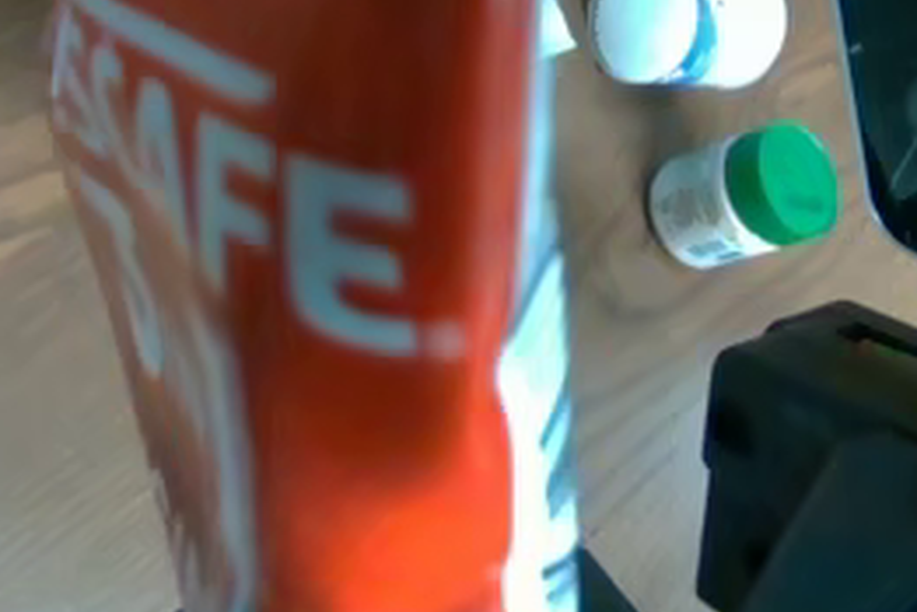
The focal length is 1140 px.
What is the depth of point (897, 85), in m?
0.116
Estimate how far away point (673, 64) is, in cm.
63.4
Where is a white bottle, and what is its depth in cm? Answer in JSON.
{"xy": [687, 8], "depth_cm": 62.1}
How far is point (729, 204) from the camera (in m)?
0.613
